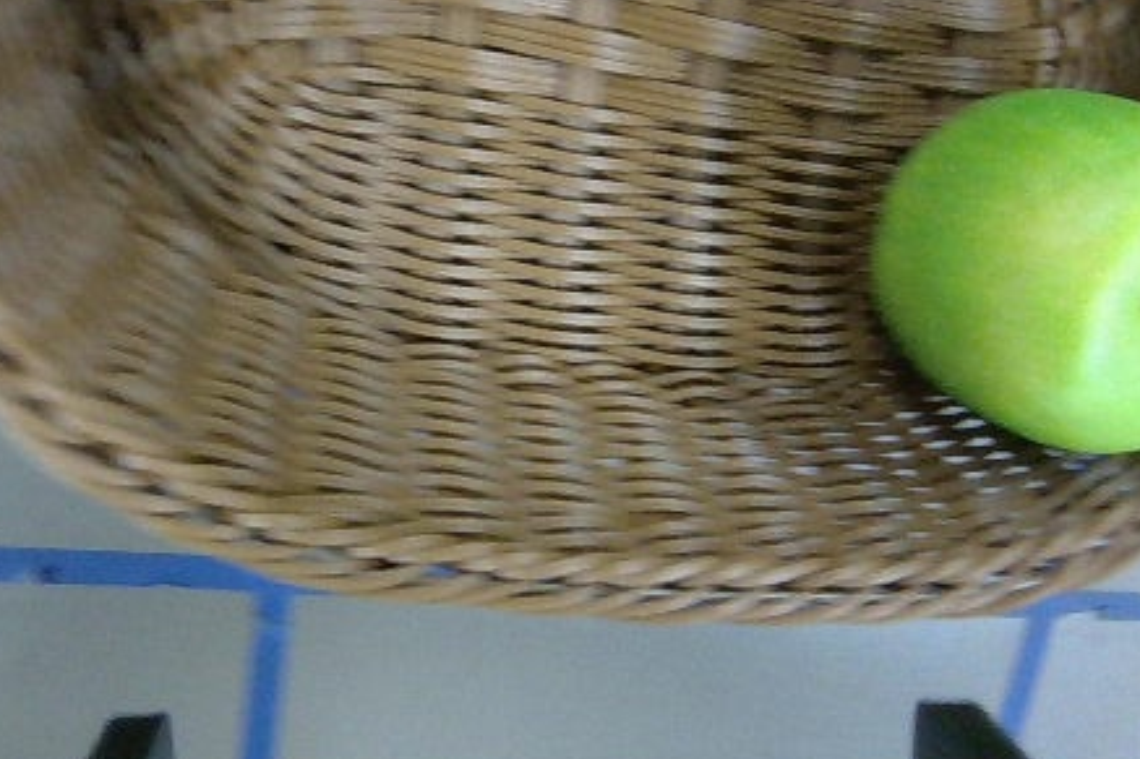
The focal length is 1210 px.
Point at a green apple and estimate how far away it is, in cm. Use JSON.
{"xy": [1076, 259], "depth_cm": 25.5}
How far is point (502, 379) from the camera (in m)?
0.291
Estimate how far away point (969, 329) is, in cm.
27.1
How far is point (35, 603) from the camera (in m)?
0.302
